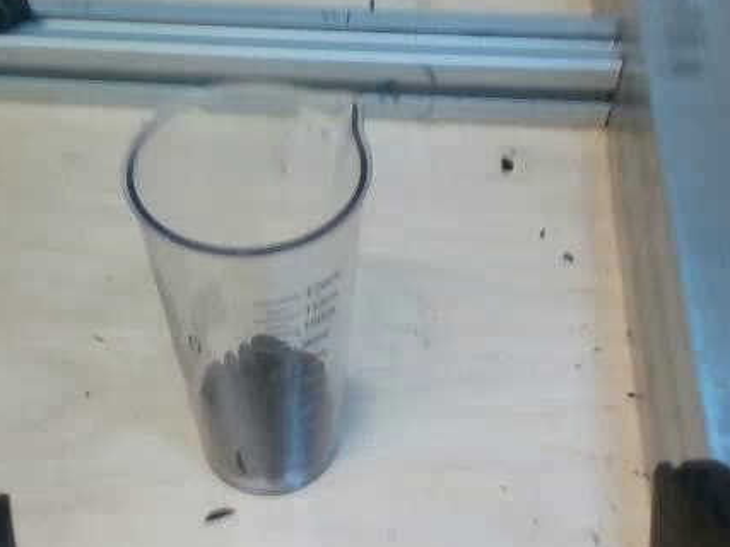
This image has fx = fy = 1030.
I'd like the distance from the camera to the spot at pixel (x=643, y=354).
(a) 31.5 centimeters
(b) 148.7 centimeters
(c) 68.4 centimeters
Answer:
a
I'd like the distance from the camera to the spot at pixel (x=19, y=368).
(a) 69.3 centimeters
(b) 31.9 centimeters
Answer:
b
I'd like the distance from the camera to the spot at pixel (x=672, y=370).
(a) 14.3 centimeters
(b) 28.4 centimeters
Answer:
b
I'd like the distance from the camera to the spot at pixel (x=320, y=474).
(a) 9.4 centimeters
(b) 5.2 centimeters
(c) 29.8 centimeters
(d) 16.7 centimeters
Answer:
c
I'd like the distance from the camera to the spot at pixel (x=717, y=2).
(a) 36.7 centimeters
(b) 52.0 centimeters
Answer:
a
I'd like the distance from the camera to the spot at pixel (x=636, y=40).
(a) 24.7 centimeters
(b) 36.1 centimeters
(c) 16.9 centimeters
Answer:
b
